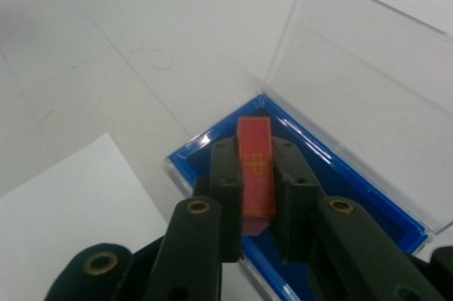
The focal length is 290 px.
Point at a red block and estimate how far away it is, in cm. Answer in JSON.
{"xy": [254, 126], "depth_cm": 9.8}
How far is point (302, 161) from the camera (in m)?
0.088
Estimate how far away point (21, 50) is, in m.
0.285
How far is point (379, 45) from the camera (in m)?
0.246
